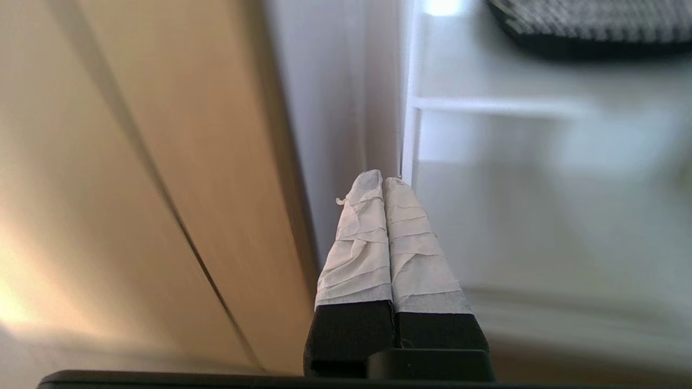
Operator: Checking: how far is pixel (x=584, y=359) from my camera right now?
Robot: The range from the camera to pixel (x=584, y=359) is 73.0 cm.
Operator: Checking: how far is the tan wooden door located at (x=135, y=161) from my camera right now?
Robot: The range from the camera to the tan wooden door located at (x=135, y=161) is 46.8 cm.
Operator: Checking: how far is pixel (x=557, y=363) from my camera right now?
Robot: The range from the camera to pixel (x=557, y=363) is 73.5 cm.
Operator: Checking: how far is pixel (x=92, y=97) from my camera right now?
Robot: The range from the camera to pixel (x=92, y=97) is 41.0 cm.
